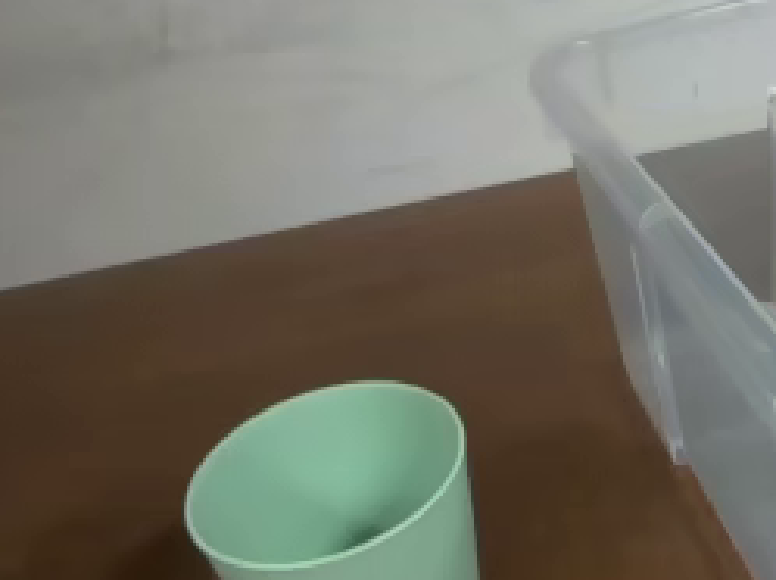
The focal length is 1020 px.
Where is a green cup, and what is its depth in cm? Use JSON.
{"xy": [325, 506], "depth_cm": 31.9}
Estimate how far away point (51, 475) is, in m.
0.456
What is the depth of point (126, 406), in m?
0.495
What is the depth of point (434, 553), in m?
0.262
